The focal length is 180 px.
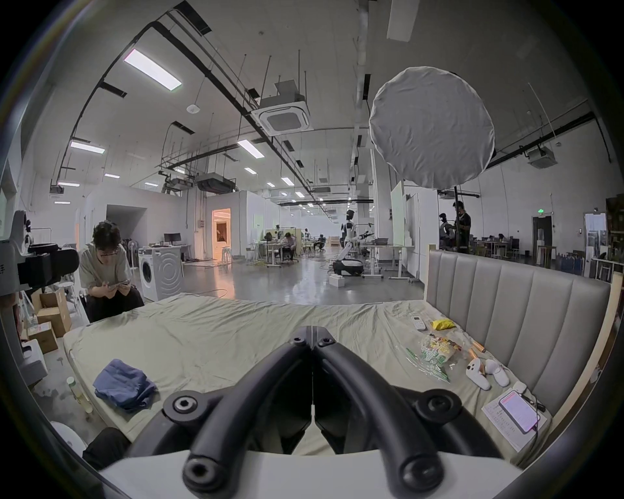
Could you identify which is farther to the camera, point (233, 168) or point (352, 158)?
point (233, 168)

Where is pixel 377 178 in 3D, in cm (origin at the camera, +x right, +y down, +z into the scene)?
(223.7, -244.4, 578.7)

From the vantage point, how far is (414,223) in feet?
11.475

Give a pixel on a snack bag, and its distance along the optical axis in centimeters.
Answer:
(435, 351), 49.1 centimeters

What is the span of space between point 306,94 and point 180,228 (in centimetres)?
724.0

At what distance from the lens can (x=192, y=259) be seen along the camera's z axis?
6.823 m

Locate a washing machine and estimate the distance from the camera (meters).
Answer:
[161,272], 2.185 meters

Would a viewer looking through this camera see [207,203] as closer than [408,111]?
No

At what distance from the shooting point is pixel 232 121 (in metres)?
5.071

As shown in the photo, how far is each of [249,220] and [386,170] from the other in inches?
222.65

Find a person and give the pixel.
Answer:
[104,270]

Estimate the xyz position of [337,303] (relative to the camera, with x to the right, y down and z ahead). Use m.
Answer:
(0.353, 0.747, 2.461)

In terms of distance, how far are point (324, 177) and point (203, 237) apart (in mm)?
6308

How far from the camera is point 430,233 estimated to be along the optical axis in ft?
8.597

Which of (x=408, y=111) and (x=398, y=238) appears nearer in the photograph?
(x=408, y=111)

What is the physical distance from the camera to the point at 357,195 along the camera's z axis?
7.668 metres

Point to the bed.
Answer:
(236, 335)

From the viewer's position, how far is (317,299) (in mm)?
2711

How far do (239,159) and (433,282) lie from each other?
883.5 centimetres

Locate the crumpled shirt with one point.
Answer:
(123, 384)

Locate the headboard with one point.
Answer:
[519,304]

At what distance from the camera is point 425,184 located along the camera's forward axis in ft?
3.656

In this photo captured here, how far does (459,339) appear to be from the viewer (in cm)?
55.2
